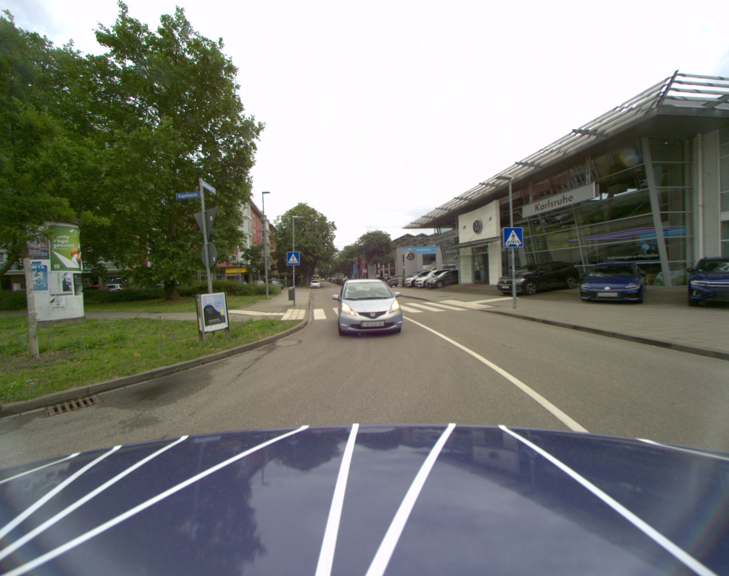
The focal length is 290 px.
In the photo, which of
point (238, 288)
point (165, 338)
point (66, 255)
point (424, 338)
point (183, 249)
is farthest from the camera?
point (238, 288)

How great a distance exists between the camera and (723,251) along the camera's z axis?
12432 mm

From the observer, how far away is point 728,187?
12.3 m

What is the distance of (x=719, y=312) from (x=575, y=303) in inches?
143

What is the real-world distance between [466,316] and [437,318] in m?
1.12

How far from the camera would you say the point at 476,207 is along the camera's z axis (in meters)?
24.6

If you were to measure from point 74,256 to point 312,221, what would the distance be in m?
48.6

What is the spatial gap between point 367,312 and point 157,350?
5131 mm

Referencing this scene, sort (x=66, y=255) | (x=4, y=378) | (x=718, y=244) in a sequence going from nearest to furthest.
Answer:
(x=4, y=378), (x=66, y=255), (x=718, y=244)

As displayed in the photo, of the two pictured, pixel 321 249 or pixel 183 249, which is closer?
pixel 183 249

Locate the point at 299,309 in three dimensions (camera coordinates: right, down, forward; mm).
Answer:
(-3519, 1179, 15439)

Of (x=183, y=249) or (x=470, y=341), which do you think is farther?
(x=183, y=249)

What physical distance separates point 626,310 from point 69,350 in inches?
637

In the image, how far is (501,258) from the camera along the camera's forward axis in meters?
20.5

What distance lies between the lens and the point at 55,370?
515 centimetres

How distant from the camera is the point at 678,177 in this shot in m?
13.5

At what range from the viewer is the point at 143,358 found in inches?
230

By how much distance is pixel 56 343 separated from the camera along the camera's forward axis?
7.97 meters

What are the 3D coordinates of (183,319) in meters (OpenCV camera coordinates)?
(-7.85, 1.38, 12.19)

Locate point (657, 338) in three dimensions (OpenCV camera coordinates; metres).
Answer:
(6.42, 1.10, 6.47)

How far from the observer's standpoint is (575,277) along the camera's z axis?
52.7 feet

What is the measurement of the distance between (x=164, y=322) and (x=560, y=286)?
750 inches
